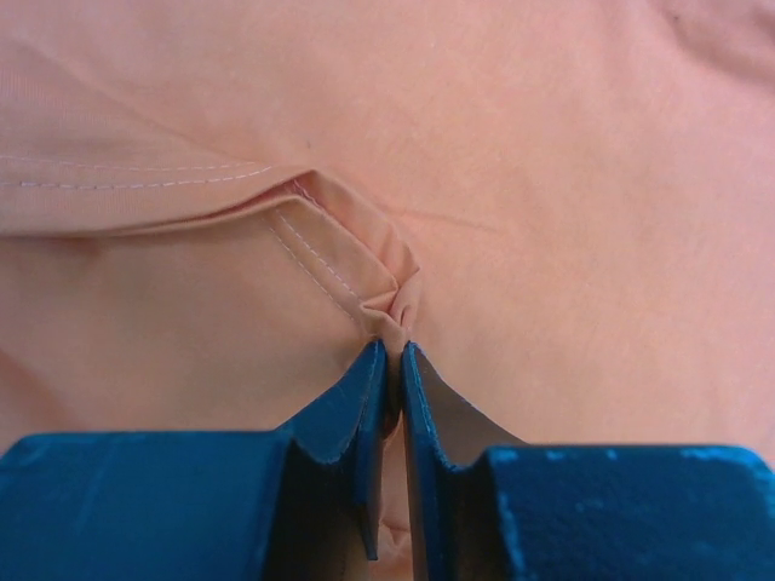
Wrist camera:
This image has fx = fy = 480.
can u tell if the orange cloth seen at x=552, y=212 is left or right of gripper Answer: Should be right.
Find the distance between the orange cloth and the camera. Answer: Looks like 16 centimetres.
